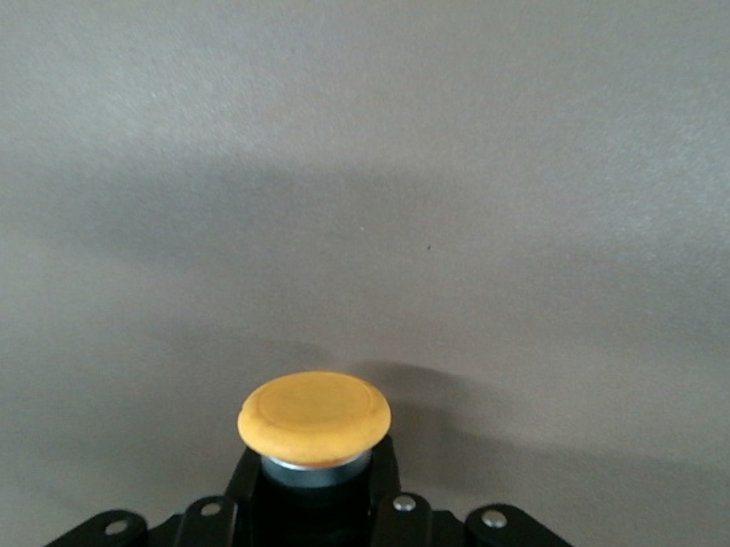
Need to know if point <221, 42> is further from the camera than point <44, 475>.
nope
